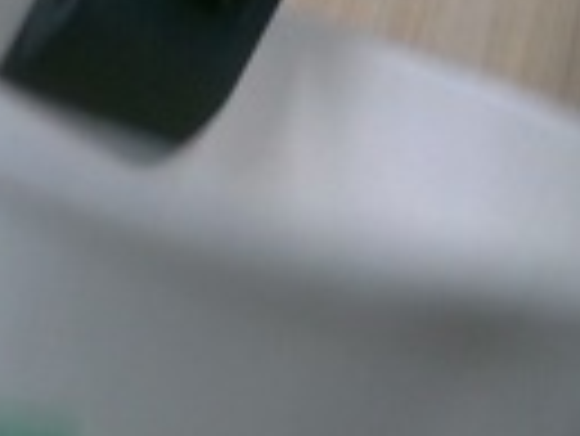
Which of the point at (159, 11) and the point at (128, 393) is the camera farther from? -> the point at (159, 11)
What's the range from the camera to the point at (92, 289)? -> Roughly 53 mm from the viewpoint.
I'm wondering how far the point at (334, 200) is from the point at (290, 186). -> About 5 mm apart.
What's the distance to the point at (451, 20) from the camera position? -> The point at (451, 20) sits about 301 mm away.
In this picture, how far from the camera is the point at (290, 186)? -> Depth: 104 mm.
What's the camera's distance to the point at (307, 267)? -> About 51 mm from the camera.
